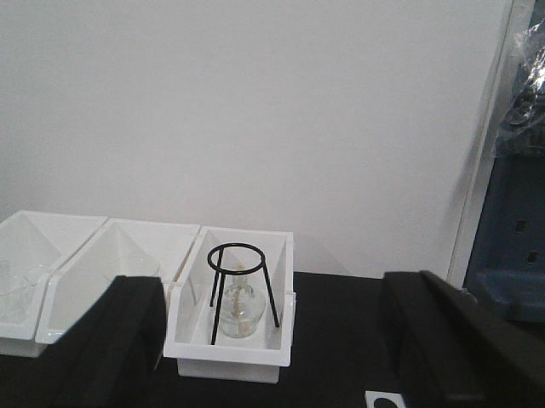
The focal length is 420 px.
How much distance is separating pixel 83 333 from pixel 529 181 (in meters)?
0.739

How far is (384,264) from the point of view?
78.1cm

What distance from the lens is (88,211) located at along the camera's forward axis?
78.3 centimetres

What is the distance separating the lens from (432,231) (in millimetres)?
750

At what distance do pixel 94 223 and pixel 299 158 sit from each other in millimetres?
361

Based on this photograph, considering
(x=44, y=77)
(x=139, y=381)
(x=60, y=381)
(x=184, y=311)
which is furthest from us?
(x=44, y=77)

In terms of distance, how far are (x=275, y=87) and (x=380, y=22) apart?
18.3cm

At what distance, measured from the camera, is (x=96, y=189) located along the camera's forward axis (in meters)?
0.767

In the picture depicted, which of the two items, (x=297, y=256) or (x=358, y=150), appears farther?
(x=297, y=256)

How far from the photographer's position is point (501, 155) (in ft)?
2.001

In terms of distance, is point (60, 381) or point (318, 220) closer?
point (60, 381)

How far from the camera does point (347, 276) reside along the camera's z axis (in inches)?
31.12

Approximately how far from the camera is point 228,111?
0.699m

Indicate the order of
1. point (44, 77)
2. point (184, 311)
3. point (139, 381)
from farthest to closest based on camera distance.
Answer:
point (44, 77) > point (184, 311) > point (139, 381)

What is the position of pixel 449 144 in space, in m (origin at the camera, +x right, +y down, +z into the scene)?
(0.288, -0.075, 0.693)

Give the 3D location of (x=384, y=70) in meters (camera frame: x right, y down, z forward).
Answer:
(0.174, -0.187, 0.659)

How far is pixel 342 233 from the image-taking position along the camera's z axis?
0.764 m

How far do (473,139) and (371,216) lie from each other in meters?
0.204

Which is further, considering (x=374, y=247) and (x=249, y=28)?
(x=374, y=247)

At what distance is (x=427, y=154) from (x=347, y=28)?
24.0 centimetres

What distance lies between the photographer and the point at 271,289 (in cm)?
61.4

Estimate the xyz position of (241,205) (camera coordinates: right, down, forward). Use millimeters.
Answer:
(-54, 26, 758)

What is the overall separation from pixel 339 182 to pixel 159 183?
31.6cm
